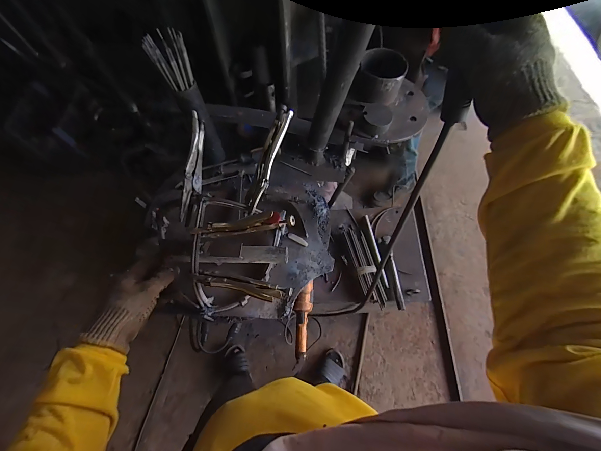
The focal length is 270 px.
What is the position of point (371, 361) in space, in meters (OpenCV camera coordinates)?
(0.321, 0.619, 1.210)

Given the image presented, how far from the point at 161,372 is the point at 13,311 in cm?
90.0

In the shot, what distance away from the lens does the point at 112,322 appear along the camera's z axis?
34.6 centimetres

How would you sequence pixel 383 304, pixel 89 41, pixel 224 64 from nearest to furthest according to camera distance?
pixel 224 64 → pixel 383 304 → pixel 89 41

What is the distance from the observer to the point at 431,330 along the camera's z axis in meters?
1.234

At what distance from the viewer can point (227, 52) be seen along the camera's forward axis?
2.069 ft

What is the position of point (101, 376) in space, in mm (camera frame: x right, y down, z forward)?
(-237, 180, 316)

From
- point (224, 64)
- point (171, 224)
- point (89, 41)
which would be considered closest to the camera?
point (171, 224)

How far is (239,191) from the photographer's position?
2.018 feet

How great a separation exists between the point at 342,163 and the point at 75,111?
1.610m

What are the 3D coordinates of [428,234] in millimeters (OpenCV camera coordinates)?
(669, 45, 1393)

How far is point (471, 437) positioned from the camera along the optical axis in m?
0.194

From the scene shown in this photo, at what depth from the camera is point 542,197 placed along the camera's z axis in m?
0.235

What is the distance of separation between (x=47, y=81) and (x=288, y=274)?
5.991 ft

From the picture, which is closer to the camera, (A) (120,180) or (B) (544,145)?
(B) (544,145)

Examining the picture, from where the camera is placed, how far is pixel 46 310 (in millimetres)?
1415

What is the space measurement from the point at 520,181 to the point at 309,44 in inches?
25.38

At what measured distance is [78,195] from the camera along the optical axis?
1.563m

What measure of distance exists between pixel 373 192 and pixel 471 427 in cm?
139.9

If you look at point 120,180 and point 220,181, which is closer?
point 220,181

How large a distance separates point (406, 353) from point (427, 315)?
202 mm

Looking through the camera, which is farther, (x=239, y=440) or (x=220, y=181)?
(x=220, y=181)

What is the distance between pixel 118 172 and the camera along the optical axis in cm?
155.4
